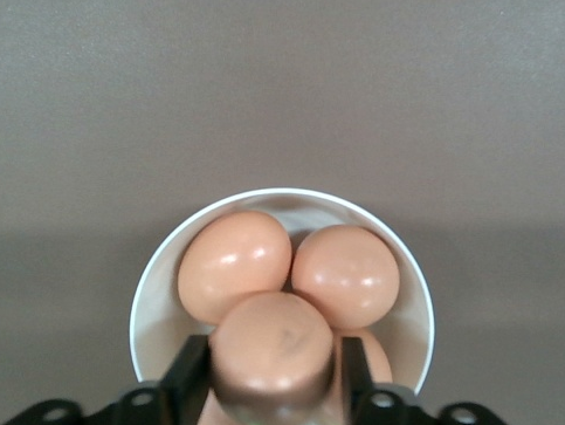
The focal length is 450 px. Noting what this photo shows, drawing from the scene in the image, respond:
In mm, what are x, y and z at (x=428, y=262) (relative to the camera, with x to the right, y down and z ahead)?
(72, 25, 219)

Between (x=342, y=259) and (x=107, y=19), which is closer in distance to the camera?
(x=342, y=259)

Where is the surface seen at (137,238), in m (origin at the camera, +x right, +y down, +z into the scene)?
(-0.069, 0.012, 0.220)

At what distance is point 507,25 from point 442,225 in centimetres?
9.8

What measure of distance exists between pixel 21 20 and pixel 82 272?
4.63 inches

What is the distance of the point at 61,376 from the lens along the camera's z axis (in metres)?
0.233

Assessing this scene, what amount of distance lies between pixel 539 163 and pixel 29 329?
0.855 ft

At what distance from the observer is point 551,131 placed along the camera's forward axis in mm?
207

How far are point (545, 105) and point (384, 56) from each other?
8.1cm

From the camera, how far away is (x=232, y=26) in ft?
0.664

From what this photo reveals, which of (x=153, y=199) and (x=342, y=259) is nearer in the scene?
(x=342, y=259)

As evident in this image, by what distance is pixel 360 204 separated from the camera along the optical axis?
21.5cm

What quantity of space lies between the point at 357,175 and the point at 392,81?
0.046 m

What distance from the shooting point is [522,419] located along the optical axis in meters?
0.232

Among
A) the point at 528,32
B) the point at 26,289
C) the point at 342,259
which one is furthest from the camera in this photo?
the point at 26,289

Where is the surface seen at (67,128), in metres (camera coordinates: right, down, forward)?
(-0.099, -0.039, 0.212)

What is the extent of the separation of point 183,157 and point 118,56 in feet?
0.175

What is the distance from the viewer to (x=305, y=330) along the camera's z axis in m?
0.150

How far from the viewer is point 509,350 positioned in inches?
8.87

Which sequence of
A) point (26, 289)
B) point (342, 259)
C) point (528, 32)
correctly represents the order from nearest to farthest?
point (342, 259) < point (528, 32) < point (26, 289)

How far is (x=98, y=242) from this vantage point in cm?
22.1

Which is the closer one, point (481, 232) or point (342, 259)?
point (342, 259)

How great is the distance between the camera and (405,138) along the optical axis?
0.686ft
